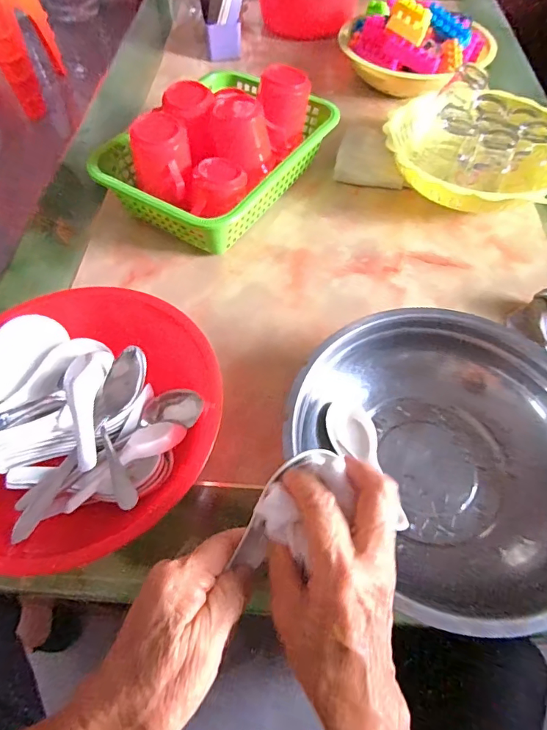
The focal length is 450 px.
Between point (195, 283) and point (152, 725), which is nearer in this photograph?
point (152, 725)

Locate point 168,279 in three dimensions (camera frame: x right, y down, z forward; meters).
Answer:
(-0.129, -0.105, 0.545)

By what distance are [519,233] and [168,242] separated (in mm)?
455

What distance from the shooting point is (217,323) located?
0.51 m

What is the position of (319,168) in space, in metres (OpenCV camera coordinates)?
(0.065, -0.283, 0.640)

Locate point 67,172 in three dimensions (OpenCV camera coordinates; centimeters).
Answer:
(-30.4, -28.5, 64.9)

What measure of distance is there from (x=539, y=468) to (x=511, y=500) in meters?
0.04

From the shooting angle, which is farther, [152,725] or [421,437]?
[421,437]

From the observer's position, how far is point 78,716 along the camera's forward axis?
225 millimetres

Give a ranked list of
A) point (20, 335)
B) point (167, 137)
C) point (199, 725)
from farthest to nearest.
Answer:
point (199, 725)
point (167, 137)
point (20, 335)

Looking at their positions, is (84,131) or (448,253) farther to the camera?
(84,131)

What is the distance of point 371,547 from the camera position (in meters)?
0.24

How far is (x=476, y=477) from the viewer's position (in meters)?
0.42

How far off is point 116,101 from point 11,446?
2.237 ft

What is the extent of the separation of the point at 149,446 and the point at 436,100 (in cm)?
60.5

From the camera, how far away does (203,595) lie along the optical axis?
0.805 ft

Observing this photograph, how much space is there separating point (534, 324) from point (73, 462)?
47.8 cm

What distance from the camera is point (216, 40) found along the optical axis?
31.79 inches

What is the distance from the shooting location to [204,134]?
0.54 meters

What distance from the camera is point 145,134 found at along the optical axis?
19.46 inches

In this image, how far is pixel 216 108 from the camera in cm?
53.5

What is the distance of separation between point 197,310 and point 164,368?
0.379 ft

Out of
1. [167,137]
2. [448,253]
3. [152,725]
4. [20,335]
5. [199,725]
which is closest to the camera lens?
[152,725]
